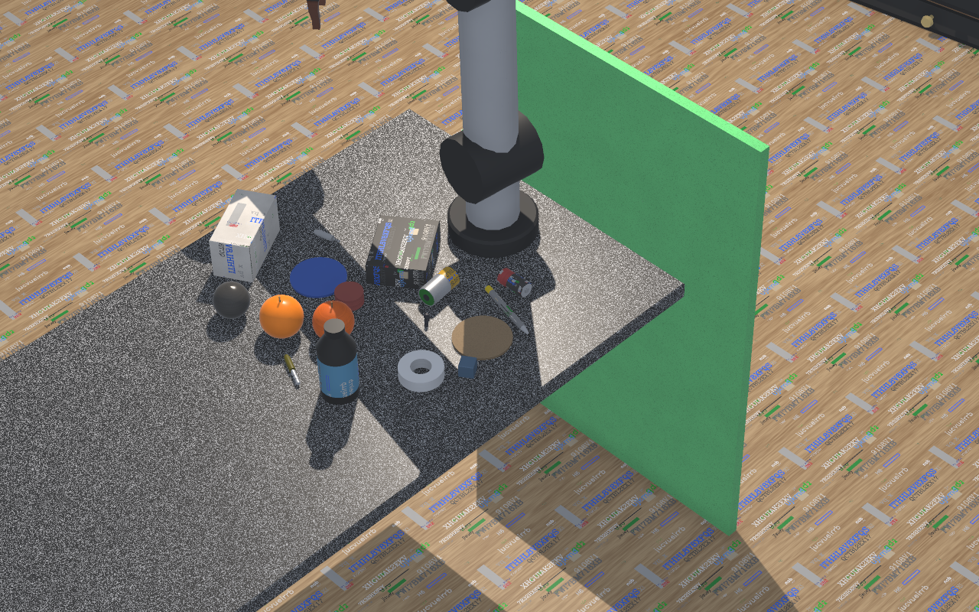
Q1. How far into the scene is the spot at column 479, row 339, counting from the camera? Tell me briefly.
A1. It's about 339 cm away.

Q2. What is the true 3D distance from the bottle @ column 337, row 364 to the ball @ column 231, row 300? Tell me briefly.
A2. Just about 25 cm.

Q3. Distance of the cylinder @ column 350, row 294 relative to the coaster @ column 317, row 277? Tell me briefly.
A3. I get 8 cm.

Q4. So how far away from us is the coaster @ column 317, row 277 in this picture? Tell me briefly.
A4. Approximately 350 cm.

Q5. How far off is the ball @ column 231, row 300 from whoever took this picture? Tell me briefly.
A5. Roughly 340 cm.

Q6. Please give distance of the spot at column 221, row 302 from the spot at column 479, row 339. Tell me briefly.
A6. ~39 cm

Q7. So how far away from us is the bottle @ column 337, row 364 in this picture? Tell me briefly.
A7. I'd say 325 cm.

